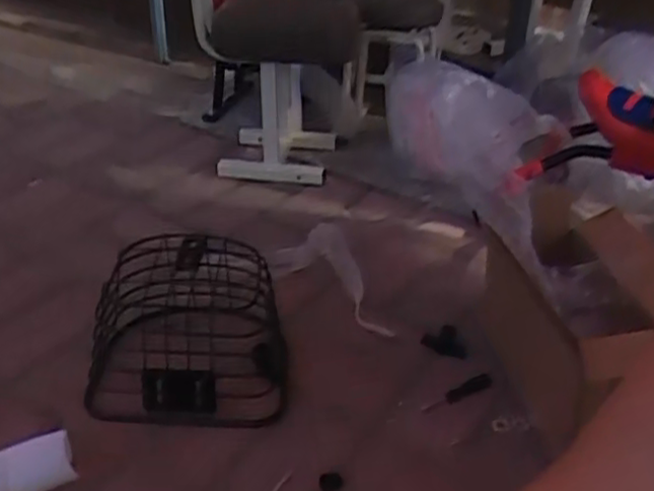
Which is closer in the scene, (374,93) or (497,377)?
(497,377)

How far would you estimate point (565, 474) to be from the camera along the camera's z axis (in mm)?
293

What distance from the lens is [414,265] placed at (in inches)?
42.11

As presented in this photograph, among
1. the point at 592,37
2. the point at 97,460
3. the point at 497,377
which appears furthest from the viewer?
the point at 592,37

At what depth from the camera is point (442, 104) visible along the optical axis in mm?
1064

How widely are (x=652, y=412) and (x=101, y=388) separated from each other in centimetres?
71.4

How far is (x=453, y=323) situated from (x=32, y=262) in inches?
23.58

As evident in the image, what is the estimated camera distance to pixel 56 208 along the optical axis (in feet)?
3.57

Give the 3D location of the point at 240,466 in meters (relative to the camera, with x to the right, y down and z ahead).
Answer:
(-0.093, 0.237, 0.779)

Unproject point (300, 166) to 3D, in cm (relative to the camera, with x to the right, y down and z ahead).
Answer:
(-4.5, -13.5, 124.6)

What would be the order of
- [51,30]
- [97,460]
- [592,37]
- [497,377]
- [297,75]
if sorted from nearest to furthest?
[97,460]
[497,377]
[297,75]
[592,37]
[51,30]

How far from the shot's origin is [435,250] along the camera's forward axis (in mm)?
1095

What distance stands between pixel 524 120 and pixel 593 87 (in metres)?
0.10

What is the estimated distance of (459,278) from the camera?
104.1 centimetres

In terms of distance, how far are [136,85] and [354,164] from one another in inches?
25.00

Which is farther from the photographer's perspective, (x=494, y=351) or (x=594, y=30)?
(x=594, y=30)

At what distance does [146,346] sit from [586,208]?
0.76 metres

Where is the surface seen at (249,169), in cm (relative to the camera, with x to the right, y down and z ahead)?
(-13.6, -13.3, 127.4)

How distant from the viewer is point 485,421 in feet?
2.78

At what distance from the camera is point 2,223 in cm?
103.5

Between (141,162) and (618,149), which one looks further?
(141,162)

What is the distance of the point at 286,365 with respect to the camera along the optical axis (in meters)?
0.86

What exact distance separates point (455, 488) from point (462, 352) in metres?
0.20
